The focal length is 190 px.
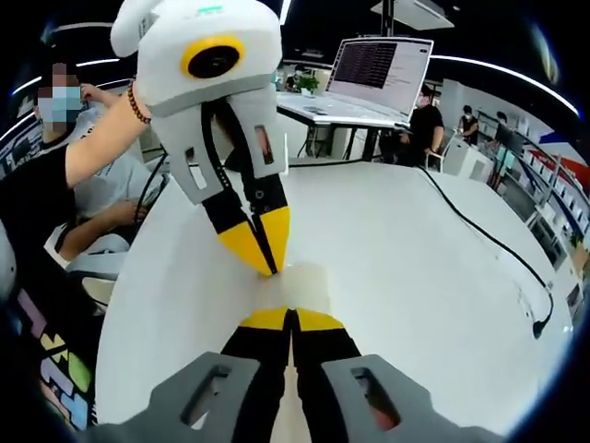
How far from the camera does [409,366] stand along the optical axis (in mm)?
110

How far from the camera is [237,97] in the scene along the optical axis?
0.323 ft

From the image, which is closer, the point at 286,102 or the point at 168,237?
the point at 168,237

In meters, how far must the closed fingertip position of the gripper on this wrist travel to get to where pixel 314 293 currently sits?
0.045

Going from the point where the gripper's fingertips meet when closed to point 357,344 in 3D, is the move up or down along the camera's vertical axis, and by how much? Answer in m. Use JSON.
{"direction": "down", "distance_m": 0.047}

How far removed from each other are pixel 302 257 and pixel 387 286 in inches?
3.80

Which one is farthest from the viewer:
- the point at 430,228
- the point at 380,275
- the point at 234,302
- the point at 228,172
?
the point at 228,172

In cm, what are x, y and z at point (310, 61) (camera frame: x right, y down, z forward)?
(39.5, -364.8, 332.2)

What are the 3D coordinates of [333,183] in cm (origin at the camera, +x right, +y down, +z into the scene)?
(7.1, -6.7, 33.5)

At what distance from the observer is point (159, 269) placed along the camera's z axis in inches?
6.70

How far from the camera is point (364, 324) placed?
0.147m

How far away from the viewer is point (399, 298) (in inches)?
6.55

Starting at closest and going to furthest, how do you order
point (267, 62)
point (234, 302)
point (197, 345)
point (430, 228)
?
point (267, 62) < point (197, 345) < point (234, 302) < point (430, 228)

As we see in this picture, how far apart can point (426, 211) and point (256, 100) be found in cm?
33.3

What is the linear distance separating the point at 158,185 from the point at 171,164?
67.6 cm

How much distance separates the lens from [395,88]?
1.077ft

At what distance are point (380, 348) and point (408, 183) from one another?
0.367 meters

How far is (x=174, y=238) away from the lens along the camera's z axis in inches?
8.11

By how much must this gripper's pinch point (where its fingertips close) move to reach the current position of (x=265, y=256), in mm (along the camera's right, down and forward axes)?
(-31, -31, 5)

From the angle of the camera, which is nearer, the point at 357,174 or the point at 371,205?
the point at 371,205

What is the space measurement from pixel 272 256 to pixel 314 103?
0.374 metres

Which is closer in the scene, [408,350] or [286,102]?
[408,350]

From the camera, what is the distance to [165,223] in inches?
8.83

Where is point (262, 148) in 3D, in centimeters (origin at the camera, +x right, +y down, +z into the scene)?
(-1.9, -4.6, 11.6)

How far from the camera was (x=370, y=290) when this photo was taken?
0.175 metres

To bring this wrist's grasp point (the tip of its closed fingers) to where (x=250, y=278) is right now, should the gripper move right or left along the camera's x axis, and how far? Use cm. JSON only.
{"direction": "left", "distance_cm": 5.2}
